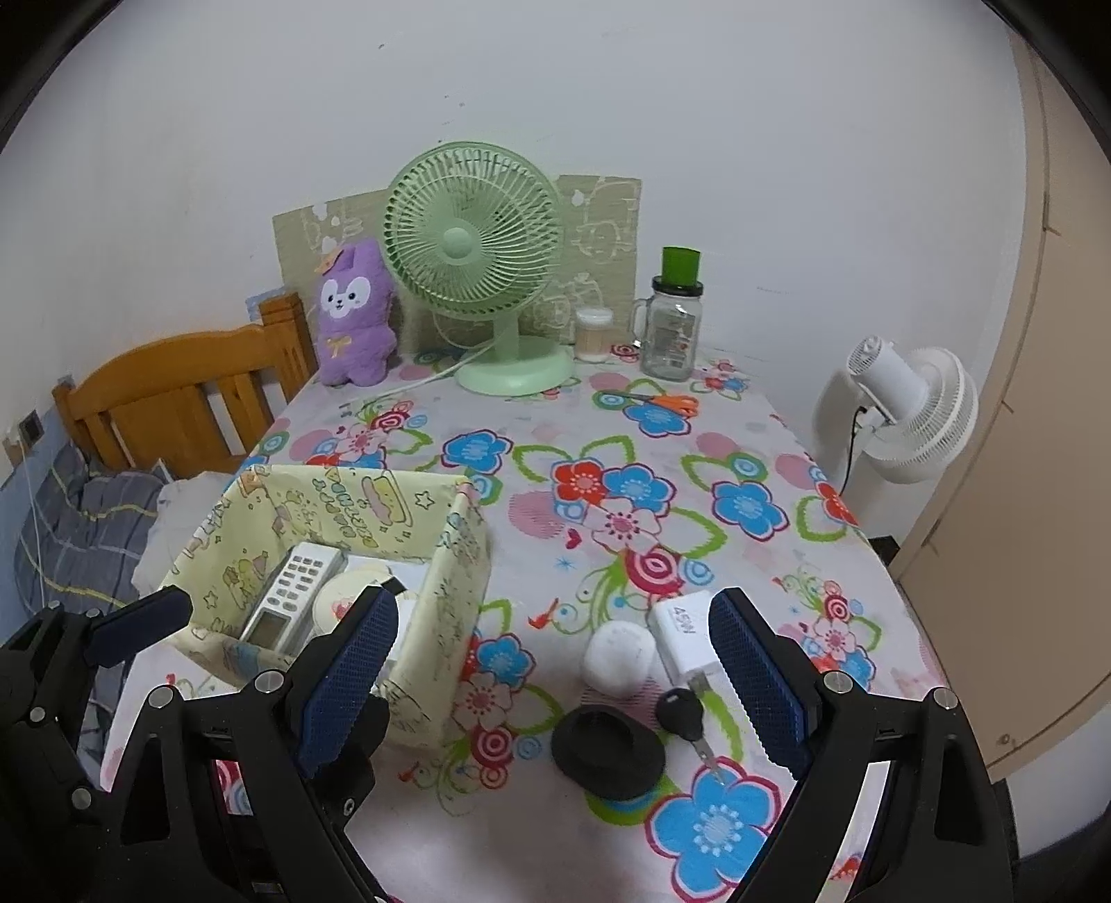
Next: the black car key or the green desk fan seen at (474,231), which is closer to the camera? The black car key
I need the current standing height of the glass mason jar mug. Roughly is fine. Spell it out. Seventeen centimetres
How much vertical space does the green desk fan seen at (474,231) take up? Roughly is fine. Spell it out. Thirty centimetres
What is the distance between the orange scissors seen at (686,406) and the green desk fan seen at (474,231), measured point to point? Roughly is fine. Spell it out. Thirty-three centimetres
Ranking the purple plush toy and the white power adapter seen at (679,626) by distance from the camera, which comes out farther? The purple plush toy
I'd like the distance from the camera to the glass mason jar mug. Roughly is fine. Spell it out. Fifty-four centimetres
